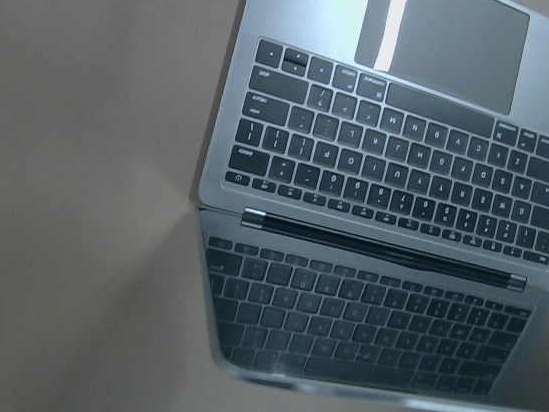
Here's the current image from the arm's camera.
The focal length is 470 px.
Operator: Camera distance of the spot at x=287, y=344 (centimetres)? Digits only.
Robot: 16.3
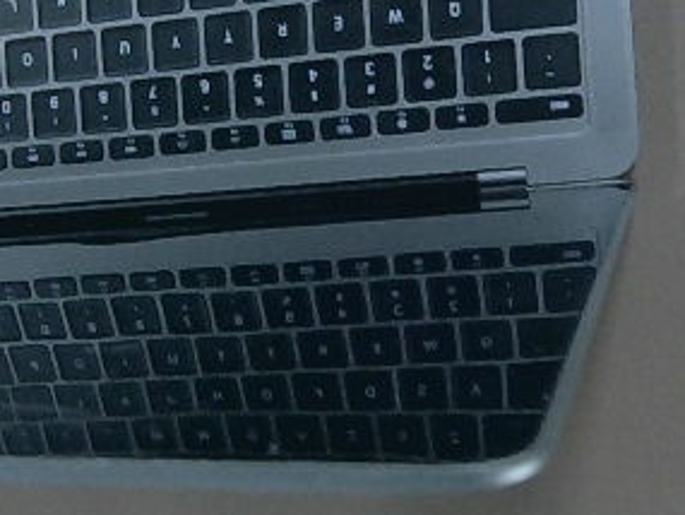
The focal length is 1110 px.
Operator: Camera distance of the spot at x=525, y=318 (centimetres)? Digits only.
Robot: 20.0
